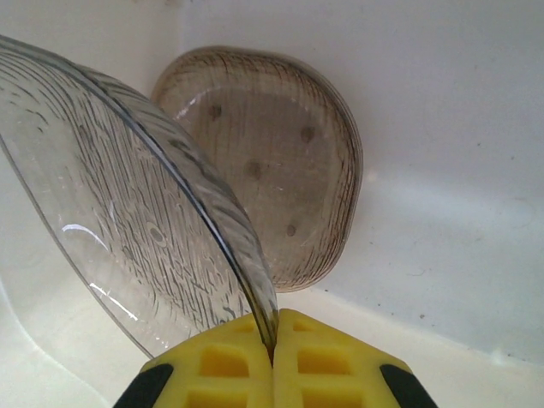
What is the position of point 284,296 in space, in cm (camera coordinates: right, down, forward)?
(1.0, 7.1, 25.8)

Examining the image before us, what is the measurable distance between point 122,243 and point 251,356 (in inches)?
4.37

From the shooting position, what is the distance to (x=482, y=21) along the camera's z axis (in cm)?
14.5

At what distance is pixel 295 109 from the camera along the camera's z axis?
0.628 ft

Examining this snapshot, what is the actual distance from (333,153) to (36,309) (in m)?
0.193

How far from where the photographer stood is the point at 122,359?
0.185m

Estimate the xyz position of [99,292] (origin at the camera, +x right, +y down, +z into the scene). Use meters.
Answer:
(-0.088, 0.046, 0.172)

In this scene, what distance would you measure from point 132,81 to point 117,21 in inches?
1.31

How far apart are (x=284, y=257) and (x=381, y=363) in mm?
164

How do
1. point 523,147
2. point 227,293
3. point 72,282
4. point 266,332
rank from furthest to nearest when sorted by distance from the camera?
point 72,282 → point 523,147 → point 227,293 → point 266,332

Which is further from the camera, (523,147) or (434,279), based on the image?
(434,279)

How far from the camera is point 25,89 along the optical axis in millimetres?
121

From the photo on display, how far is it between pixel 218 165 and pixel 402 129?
0.120 metres

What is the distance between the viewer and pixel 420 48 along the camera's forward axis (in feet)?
0.523

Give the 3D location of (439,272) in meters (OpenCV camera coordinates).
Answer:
(0.099, 0.040, 0.196)

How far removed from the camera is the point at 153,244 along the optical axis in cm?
14.6

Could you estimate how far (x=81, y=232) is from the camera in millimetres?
161

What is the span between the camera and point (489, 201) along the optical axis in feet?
0.558

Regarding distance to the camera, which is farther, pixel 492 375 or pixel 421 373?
pixel 421 373

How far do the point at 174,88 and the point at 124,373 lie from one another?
16.7 centimetres

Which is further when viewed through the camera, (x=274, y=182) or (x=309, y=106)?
(x=274, y=182)

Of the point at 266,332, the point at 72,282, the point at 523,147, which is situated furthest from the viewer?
the point at 72,282

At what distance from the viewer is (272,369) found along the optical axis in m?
0.062
